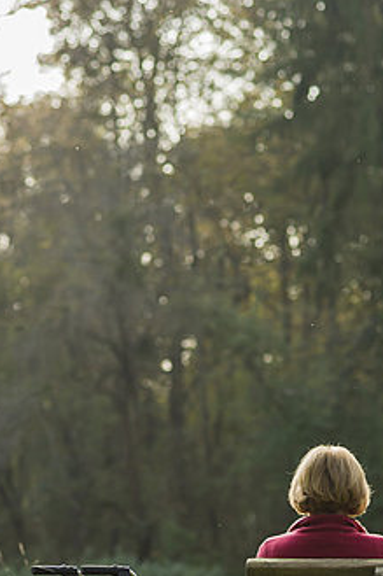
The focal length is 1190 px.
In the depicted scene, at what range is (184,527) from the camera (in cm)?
2451

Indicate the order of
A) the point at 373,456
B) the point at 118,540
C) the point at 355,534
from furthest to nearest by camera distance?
1. the point at 118,540
2. the point at 373,456
3. the point at 355,534

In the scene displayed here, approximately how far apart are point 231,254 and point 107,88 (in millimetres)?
5063

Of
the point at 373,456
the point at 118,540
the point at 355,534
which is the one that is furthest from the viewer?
the point at 118,540

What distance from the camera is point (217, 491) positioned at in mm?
25068

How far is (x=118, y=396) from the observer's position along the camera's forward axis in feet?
80.7

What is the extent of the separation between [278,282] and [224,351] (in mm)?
5070

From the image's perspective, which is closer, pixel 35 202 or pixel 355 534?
pixel 355 534

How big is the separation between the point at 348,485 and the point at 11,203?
21.7m

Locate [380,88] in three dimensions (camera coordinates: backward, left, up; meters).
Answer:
(-21.18, -3.30, 3.48)

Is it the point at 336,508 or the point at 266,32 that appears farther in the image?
the point at 266,32

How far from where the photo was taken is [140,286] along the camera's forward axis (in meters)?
23.0

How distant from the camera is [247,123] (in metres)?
24.3

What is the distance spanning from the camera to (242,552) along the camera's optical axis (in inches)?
922

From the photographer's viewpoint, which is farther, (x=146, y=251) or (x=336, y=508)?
(x=146, y=251)

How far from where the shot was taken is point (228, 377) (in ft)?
82.3

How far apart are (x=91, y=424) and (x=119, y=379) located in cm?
111

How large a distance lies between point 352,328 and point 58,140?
727 centimetres

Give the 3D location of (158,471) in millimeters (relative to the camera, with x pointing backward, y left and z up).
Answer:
(-25672, 718, -3979)

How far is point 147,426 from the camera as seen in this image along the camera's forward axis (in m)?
26.2

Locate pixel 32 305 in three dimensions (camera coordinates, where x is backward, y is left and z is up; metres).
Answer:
(-24.13, 3.24, -0.35)

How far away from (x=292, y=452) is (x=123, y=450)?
4.86 meters

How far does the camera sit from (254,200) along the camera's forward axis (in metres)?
25.9
